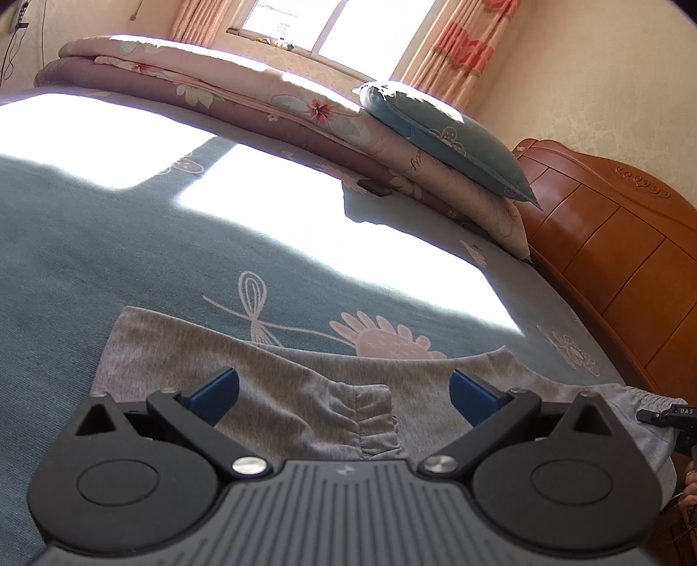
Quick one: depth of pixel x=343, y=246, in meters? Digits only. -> 0.462
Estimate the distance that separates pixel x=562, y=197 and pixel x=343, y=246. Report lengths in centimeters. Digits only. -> 126.4
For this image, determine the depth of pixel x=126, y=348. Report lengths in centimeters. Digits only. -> 16.2
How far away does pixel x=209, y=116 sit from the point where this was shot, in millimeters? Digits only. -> 784
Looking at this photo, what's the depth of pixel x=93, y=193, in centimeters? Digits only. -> 27.5
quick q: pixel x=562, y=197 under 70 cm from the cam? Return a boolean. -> false
